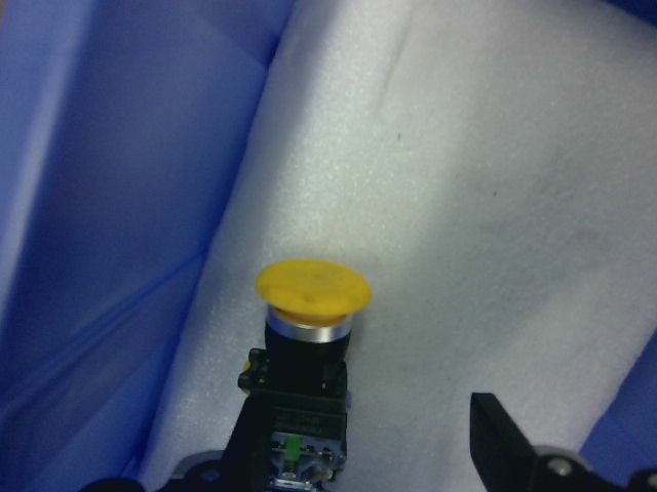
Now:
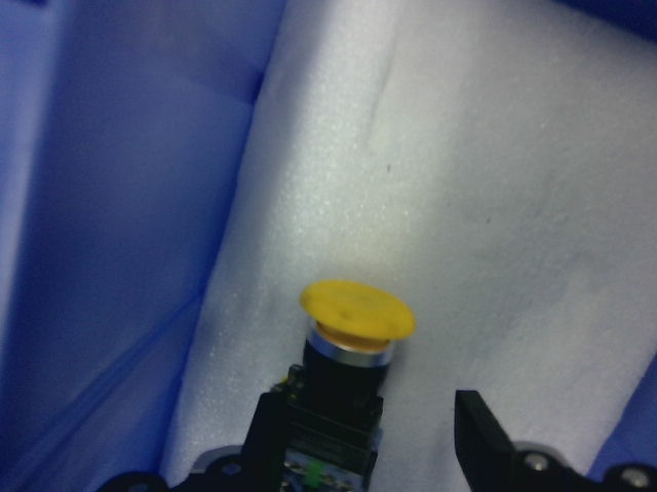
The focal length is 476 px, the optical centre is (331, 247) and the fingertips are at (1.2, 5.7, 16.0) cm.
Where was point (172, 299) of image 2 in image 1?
[178, 247]
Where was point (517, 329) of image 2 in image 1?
[518, 303]
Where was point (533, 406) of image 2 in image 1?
[529, 380]
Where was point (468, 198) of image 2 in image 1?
[476, 170]
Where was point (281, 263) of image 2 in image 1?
[287, 226]
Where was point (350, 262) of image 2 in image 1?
[356, 228]
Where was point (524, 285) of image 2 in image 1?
[527, 259]
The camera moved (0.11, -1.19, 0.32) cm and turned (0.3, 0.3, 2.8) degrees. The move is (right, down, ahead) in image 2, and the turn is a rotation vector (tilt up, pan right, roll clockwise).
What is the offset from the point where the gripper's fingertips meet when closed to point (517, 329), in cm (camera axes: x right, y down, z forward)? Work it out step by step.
In image 1: (518, 303)
Lens distortion: small
With the camera's turn undone = (518, 303) rotated by (-0.3, -0.3, -2.8) degrees = (518, 296)
Shift in y = 296 - 329 = -33 px
Pixels from centre = 296 - 247 = 49 px
Depth = (focal length * move down - pixels from centre * move ahead) / shift = (476 * (-1.19) - 49 * 0.32) / (-33) = (-566.44 - 15.68) / (-33) = -582.12 / (-33) = 17.6 cm
Right of the camera = (x - centre x) * depth / focal length = (517 - 331) * 17.6 / 476 = 6.9 cm
Down from the camera = (y - centre y) * depth / focal length = (329 - 247) * 17.6 / 476 = 3.0 cm
Offset = (right, down, depth) - fingertips = (6.9, 3.0, 17.6) - (1.2, 5.7, 16.0) = (5.7, -2.7, 1.6) cm
Is that point where the fingertips would close? no
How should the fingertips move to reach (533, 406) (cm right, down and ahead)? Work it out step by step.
In image 1: (529, 380)
Lens distortion: small
With the camera's turn undone = (529, 380) rotated by (-0.3, -0.3, -2.8) degrees = (533, 373)
Shift in y = 373 - 406 = -33 px
Pixels from centre = 373 - 247 = 126 px
Depth = (focal length * move down - pixels from centre * move ahead) / shift = (476 * (-1.19) - 126 * 0.32) / (-33) = (-566.44 - 40.32) / (-33) = -606.76 / (-33) = 18.4 cm
Right of the camera = (x - centre x) * depth / focal length = (533 - 331) * 18.4 / 476 = 7.8 cm
Down from the camera = (y - centre y) * depth / focal length = (406 - 247) * 18.4 / 476 = 6.1 cm
Offset = (right, down, depth) - fingertips = (7.8, 6.1, 18.4) - (1.2, 5.7, 16.0) = (6.6, 0.4, 2.4) cm
Is that point where the fingertips would close? no
